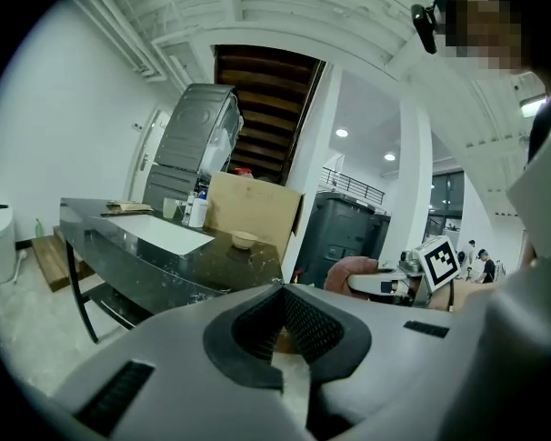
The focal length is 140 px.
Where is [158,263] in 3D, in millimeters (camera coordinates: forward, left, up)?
(258, 272, -100)

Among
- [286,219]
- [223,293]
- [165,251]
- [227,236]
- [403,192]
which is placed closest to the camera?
[223,293]

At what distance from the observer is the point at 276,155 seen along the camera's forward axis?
227.7 cm

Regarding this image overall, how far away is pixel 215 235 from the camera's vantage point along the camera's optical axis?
0.63m

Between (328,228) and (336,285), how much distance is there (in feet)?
3.10

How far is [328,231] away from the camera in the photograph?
111.5 cm

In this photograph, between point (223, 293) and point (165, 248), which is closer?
point (223, 293)

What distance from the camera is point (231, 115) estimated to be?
109.5cm

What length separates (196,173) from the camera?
3.167 feet

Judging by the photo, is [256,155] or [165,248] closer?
[165,248]

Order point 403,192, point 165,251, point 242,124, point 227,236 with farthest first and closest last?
point 242,124
point 403,192
point 227,236
point 165,251

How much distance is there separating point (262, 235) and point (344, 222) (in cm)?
74.4

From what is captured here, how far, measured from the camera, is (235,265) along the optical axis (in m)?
0.40

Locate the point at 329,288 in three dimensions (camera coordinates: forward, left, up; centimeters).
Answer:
(24.6, -10.7, -13.6)

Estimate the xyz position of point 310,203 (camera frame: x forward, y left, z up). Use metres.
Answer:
(0.968, -0.253, 0.125)

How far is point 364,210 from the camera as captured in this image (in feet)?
3.69

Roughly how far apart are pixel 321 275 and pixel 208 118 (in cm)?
164.2

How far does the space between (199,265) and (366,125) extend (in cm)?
319.1

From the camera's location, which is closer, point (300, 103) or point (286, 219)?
point (286, 219)

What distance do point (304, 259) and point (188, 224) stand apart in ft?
3.17

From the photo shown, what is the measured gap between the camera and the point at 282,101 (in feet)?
5.04

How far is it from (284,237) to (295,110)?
1791 mm

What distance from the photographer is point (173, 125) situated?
899mm
